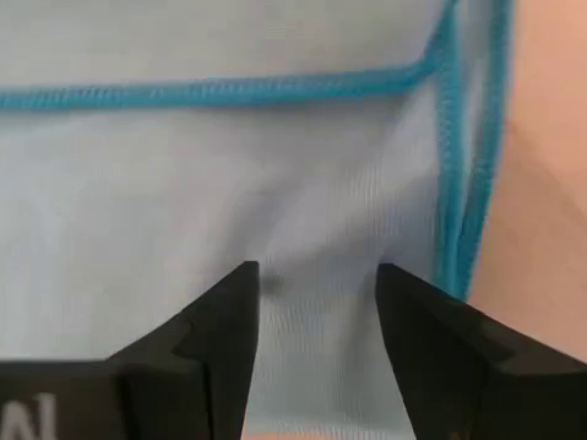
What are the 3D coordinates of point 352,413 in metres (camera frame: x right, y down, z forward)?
(0.018, 0.061, 0.125)

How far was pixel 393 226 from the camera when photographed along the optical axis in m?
0.117

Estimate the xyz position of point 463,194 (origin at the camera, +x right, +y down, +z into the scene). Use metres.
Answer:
(0.048, -0.007, 0.114)

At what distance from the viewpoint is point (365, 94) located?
0.374 feet

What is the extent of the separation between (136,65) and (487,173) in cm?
10.6

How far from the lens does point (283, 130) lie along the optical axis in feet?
0.384

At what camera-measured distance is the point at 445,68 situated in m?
0.111

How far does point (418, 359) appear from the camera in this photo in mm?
82

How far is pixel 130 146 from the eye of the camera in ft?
0.398

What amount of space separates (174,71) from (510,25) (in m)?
0.095

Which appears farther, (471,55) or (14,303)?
(14,303)

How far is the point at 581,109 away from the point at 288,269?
93 millimetres

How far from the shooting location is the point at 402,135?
0.375 ft

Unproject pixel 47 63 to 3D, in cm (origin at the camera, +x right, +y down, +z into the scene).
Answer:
(-7.5, -4.8, 12.0)

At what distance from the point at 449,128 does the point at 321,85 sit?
3.8cm

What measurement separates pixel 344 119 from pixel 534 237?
6.4 centimetres

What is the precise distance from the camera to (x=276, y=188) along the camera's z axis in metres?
0.119

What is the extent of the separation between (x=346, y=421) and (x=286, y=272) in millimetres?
51

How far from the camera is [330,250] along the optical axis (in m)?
0.119
